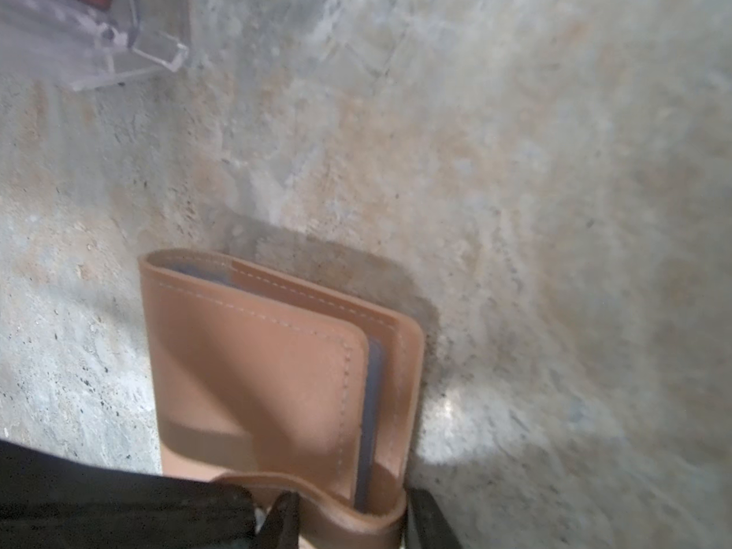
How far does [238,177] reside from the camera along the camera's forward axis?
10.4 cm

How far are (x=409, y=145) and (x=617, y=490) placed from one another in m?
0.072

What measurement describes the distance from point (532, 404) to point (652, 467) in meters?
0.021

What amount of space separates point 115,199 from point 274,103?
8.0 cm

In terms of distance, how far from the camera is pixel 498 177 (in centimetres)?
7.2

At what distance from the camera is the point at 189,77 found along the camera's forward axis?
10.6 centimetres

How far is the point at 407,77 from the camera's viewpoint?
77 millimetres

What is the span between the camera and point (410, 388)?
8.5cm

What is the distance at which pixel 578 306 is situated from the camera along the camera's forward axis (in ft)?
0.227

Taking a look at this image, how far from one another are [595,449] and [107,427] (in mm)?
199

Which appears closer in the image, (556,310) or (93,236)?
(556,310)

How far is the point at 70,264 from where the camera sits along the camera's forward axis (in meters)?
0.163

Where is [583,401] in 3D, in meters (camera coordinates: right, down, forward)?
(0.040, 0.022, 0.071)

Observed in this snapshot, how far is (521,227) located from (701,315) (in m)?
0.029

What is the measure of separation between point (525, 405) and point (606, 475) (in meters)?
0.017

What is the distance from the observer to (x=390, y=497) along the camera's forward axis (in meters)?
0.096

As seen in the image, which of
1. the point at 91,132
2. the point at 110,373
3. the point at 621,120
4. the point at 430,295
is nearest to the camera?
the point at 621,120

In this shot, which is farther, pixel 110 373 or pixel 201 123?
pixel 110 373

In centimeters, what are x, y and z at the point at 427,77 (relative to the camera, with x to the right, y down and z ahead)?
(1.1, -3.4, 7.5)

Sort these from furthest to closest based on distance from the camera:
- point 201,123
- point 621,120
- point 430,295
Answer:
point 201,123 → point 430,295 → point 621,120

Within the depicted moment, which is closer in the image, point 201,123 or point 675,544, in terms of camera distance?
point 675,544

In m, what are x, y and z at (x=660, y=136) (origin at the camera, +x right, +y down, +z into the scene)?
(0.043, -0.019, 0.060)

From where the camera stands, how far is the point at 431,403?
3.44 inches
